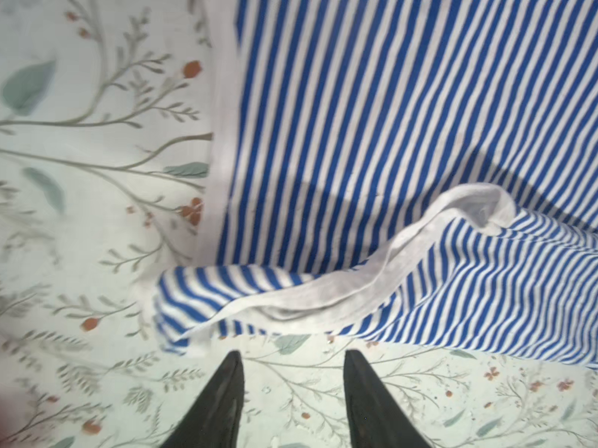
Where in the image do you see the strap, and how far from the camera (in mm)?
(309, 306), 140 mm

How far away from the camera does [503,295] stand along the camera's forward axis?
19.3cm

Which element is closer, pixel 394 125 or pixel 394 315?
pixel 394 125

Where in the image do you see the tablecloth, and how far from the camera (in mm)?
(75, 194), 131 mm

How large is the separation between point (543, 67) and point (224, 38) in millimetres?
187

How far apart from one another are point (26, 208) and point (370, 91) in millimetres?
193

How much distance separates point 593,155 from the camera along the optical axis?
0.577ft

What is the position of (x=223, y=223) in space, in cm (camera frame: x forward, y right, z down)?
(14.8, -4.5, 0.0)

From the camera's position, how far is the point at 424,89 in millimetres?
144

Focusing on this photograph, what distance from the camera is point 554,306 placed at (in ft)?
0.68

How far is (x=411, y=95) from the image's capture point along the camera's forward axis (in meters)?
0.14

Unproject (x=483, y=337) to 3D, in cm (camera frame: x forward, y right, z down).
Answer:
(20.2, 14.7, 8.5)

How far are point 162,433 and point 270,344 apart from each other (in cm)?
10.4

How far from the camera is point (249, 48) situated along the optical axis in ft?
0.41

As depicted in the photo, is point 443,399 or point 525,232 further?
point 443,399

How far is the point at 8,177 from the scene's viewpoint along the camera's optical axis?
124mm

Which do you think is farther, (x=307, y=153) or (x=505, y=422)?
(x=505, y=422)

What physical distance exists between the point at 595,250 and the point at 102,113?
33.9 cm

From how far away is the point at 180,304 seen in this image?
12.6 centimetres
